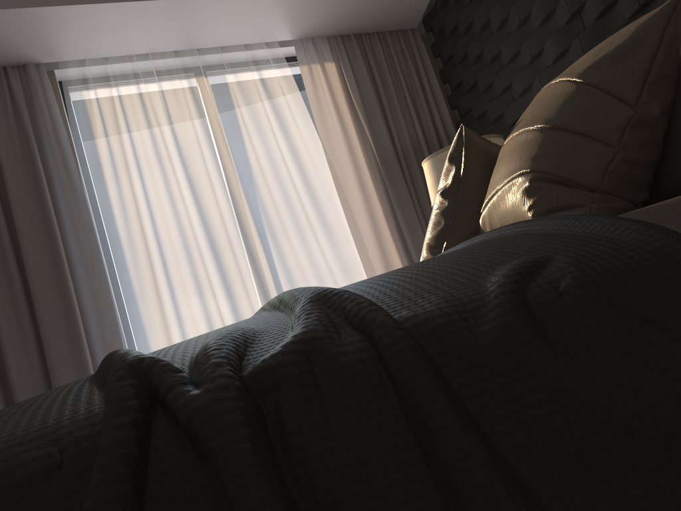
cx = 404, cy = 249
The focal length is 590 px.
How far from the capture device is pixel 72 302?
10.0 feet

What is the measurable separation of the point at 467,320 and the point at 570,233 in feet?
0.64

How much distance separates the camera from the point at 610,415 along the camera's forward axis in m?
0.36

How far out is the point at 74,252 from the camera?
3.18m

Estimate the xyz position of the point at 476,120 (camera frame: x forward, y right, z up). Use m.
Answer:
(3.87, 0.47, 0.85)

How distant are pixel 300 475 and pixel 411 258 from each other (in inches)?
138

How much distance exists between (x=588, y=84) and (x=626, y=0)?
1.33m

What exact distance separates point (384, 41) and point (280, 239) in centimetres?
168

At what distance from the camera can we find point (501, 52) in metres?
3.34

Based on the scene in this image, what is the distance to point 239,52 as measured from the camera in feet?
12.5

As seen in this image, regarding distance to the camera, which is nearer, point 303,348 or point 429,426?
point 429,426

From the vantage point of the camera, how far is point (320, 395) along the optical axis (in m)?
0.36

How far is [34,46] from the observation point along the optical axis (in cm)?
317

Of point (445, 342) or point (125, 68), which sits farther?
point (125, 68)

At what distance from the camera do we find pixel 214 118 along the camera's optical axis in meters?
3.64

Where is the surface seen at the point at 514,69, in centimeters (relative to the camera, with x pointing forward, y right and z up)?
(325, 61, 100)

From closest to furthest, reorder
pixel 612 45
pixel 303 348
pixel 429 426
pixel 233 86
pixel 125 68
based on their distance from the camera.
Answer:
1. pixel 429 426
2. pixel 303 348
3. pixel 612 45
4. pixel 125 68
5. pixel 233 86

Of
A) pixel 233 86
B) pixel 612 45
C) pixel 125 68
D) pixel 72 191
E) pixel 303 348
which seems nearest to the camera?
pixel 303 348

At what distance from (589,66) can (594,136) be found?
0.53ft

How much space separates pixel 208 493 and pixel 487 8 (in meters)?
3.41

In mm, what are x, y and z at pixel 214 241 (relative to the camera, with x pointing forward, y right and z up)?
(3499, -1139, 47)

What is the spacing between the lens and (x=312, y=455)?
1.09ft

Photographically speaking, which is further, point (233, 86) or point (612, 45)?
point (233, 86)
